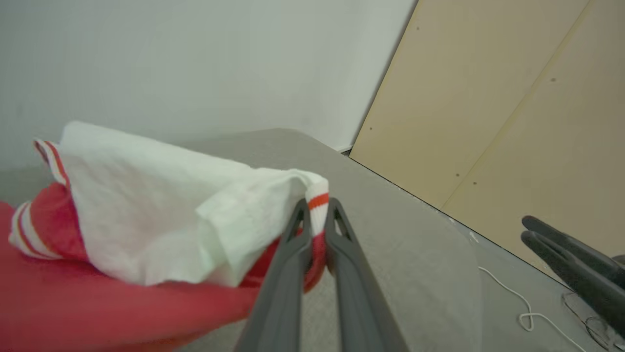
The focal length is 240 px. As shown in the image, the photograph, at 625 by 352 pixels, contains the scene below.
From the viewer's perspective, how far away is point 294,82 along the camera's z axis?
0.768m

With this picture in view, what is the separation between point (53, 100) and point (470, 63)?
1.186 meters

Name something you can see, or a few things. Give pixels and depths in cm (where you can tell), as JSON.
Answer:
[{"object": "tan board", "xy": [512, 112], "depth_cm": 85.4}, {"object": "cuff", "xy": [317, 201]}]

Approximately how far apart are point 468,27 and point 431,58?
0.539 feet

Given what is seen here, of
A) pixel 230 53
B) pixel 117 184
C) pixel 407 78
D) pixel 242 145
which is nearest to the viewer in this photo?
pixel 117 184

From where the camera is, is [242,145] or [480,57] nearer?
[242,145]

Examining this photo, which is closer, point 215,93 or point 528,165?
point 215,93

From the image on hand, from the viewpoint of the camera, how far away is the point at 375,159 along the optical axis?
1.311m

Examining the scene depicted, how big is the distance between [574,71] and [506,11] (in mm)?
296

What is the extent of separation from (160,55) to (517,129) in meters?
1.121

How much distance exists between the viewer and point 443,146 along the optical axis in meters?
1.055

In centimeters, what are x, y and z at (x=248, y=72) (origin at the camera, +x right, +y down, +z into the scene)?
(-15.7, -24.7, 60.6)

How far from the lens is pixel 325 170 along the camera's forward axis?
414 mm

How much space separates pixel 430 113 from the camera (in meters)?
1.055

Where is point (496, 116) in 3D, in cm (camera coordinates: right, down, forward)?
(70.4, -20.3, 88.8)

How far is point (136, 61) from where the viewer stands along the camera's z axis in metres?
0.404

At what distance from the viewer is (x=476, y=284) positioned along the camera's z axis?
0.326 metres

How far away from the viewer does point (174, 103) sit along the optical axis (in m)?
0.497
